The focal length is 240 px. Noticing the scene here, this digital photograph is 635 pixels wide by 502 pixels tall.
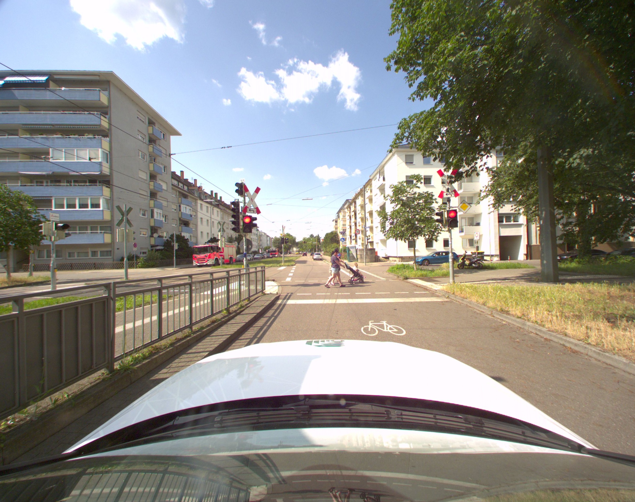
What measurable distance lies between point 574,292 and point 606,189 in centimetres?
903

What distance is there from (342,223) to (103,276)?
6081 cm

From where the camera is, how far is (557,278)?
9.54 m

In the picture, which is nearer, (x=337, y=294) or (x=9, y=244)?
(x=337, y=294)

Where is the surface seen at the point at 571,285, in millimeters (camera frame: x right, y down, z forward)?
(7369, 1043, 7025)

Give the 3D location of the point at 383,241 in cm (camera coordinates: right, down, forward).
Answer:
(1005, -130, 3893)

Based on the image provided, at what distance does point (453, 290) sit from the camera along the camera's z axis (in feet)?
24.4

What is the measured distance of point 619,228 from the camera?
37.5ft

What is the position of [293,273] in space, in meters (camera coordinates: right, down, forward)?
(-2.07, 1.69, 17.31)

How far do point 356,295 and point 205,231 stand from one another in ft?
187

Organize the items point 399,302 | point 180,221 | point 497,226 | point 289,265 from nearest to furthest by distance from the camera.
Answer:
1. point 399,302
2. point 289,265
3. point 497,226
4. point 180,221

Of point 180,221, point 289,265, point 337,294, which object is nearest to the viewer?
point 337,294

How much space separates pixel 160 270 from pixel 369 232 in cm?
3465

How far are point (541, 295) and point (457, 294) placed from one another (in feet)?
6.25

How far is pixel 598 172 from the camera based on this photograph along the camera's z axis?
442 inches

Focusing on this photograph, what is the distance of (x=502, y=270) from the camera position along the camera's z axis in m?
14.6

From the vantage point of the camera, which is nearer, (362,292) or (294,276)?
(362,292)

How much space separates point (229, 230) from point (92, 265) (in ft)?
153

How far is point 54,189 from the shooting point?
27002mm

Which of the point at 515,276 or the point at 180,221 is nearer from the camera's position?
the point at 515,276

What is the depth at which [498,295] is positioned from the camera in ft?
19.7

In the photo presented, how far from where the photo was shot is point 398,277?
13.3 m

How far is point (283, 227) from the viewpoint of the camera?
26805mm
